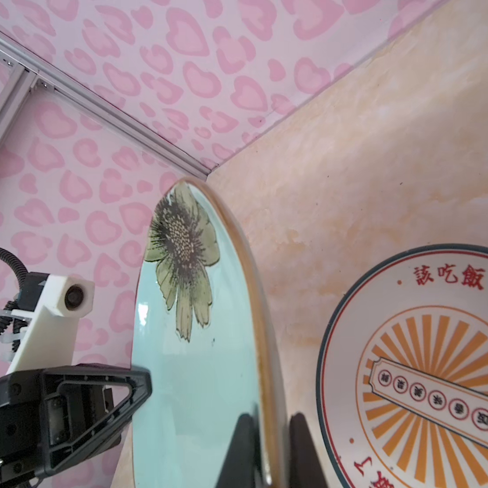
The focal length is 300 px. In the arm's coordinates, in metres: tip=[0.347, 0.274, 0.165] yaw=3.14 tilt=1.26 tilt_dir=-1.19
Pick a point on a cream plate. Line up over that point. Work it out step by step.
Cream plate: pixel (479, 408)
Spot straight below the gripper: (460, 455)
Error right in the image: about 0.019 m
Error up in the image: about 0.021 m
Image right, in the arm's axes = (cos(yaw), sin(yaw)) = (cos(3.14), sin(3.14)) = (-1.000, 0.002)
Image up, in the arm's axes = (-sin(yaw), cos(yaw)) = (-0.002, -1.000)
Move = error right * image right + error up * image up = 0.019 * (-1.000, 0.002) + 0.021 * (-0.002, -1.000) = (-0.019, -0.021) m
Target = tip + move = (0.347, 0.274) + (-0.019, -0.021) = (0.328, 0.253) m
Length of the move = sqrt((-0.019)^2 + (-0.021)^2) = 0.028 m
Already lined up (within 0.02 m)? 0.028 >= 0.02, so no
